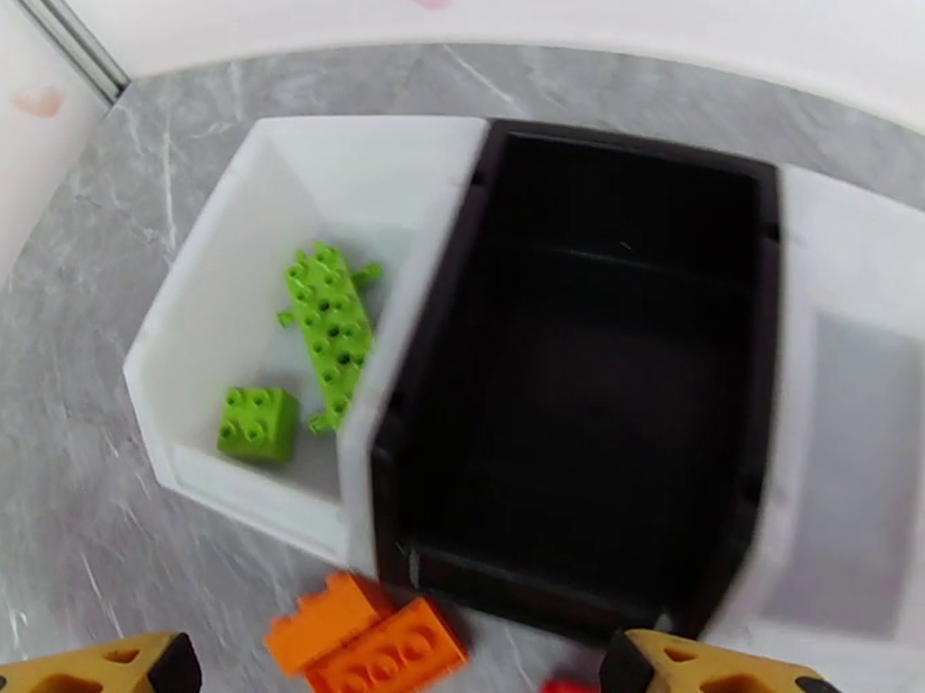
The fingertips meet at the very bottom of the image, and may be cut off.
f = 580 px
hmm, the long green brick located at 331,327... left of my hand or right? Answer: left
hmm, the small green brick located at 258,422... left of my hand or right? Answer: left
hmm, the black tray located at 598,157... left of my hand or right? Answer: right
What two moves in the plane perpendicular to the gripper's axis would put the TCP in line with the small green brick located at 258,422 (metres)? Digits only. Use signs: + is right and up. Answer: [-0.066, -0.051]
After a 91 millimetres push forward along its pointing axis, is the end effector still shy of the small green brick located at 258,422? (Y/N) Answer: Y
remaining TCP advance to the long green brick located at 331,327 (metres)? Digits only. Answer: 0.193
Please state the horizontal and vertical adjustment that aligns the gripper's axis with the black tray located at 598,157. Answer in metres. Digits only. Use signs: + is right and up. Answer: [0.076, 0.071]
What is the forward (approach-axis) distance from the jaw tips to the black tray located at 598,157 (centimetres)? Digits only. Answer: 15.7
